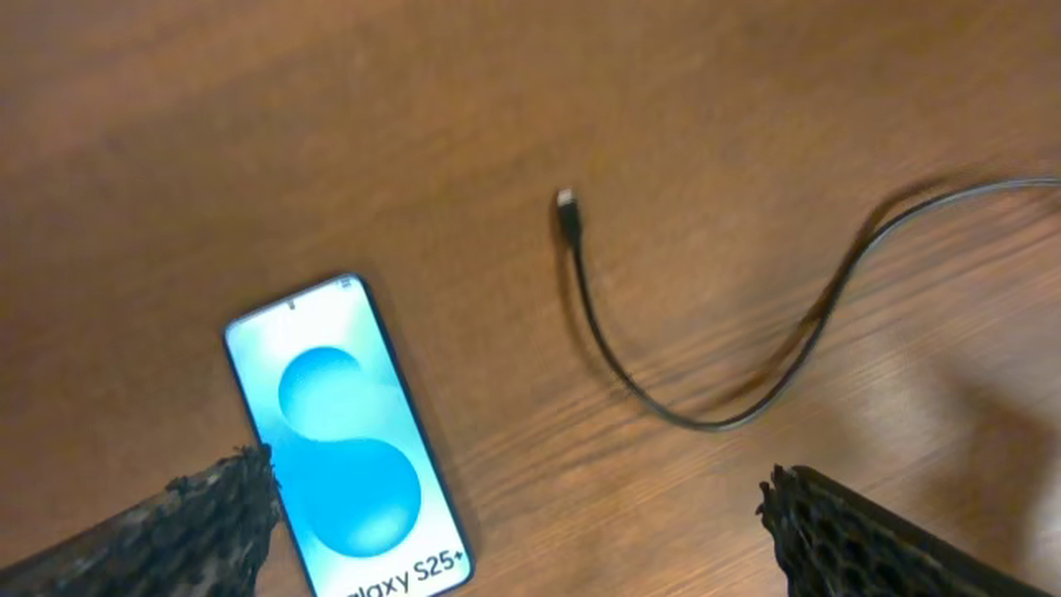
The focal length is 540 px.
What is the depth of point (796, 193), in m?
0.292
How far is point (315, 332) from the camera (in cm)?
27.1
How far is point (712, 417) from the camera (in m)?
0.274
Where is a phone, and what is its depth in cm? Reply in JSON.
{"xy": [377, 533], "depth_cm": 25.9}
